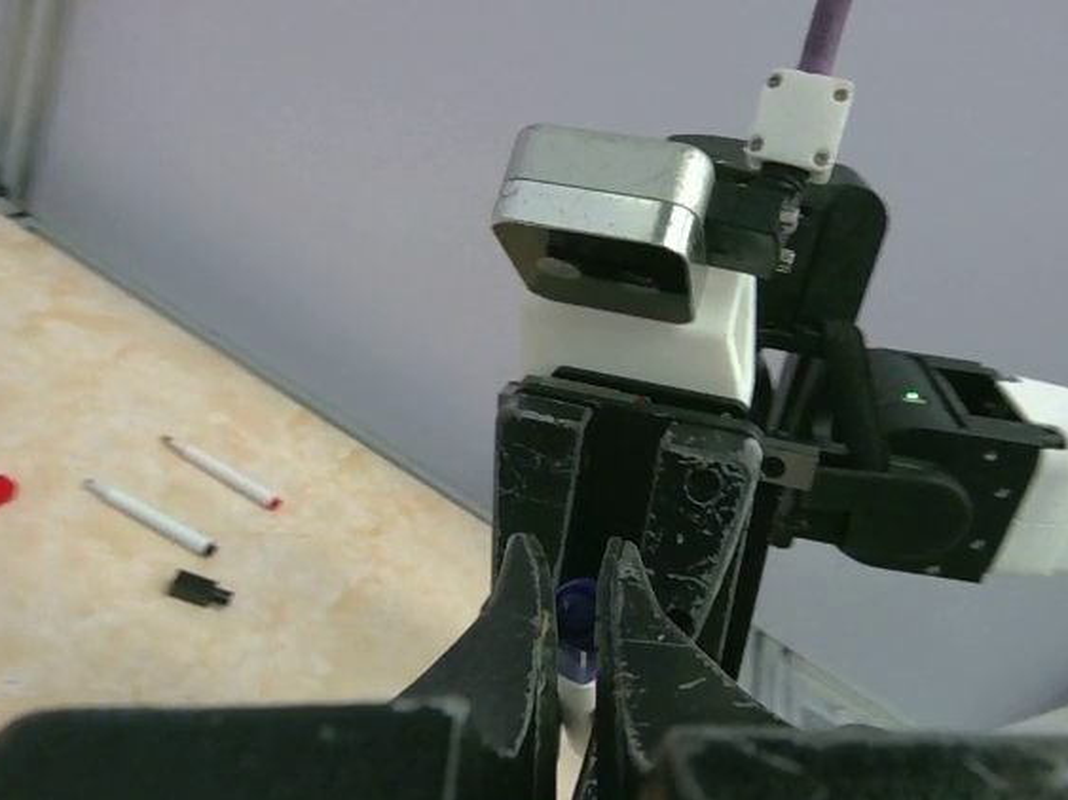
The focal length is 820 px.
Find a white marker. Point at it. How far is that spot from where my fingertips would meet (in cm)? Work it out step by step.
Where the fingertips would meet: pixel (582, 561), depth ~ 14.9 cm
White marker: pixel (114, 497), depth ~ 48.8 cm
Ahead = object depth - fingertip depth = 48.8 - 14.9 = 33.9 cm
Right of the fingertips ~ -28.0 cm
Down from the fingertips ~ 0.6 cm
Total distance = sqrt(ahead**2 + right**2 + down**2) = sqrt(33.9**2 + (-28.0)**2 + 0.6**2) = 44.0 cm
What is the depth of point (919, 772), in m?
0.032
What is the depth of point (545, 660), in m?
0.092
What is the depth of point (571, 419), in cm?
18.6
